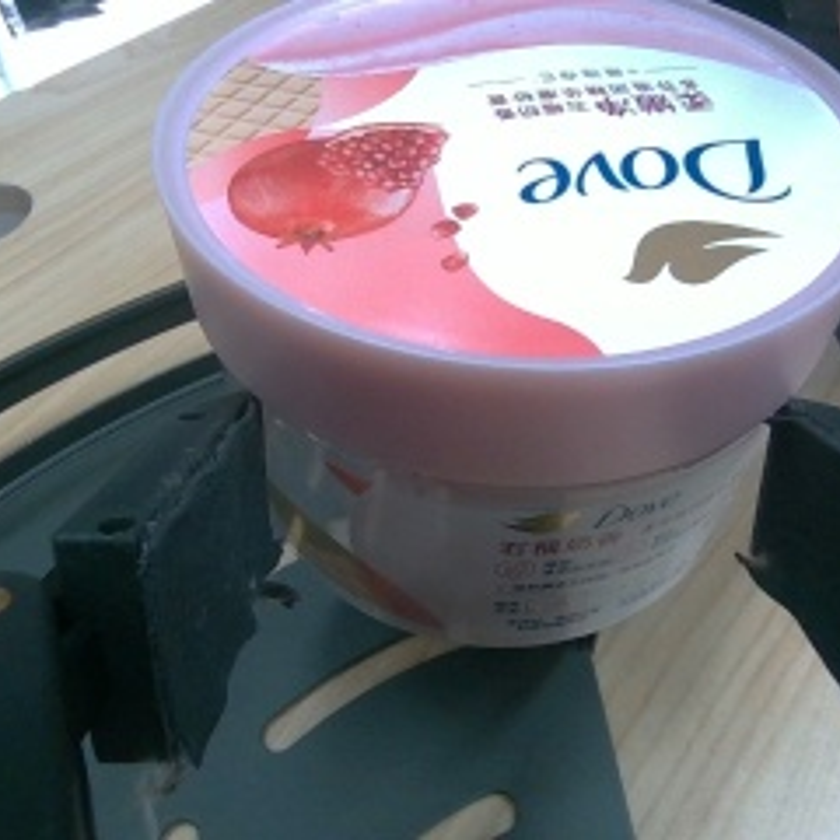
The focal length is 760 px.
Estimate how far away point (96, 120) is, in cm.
35.9
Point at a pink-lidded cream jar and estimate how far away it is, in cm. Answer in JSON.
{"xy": [533, 204], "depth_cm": 8.0}
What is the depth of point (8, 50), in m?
1.553
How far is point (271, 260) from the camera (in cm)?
7.6
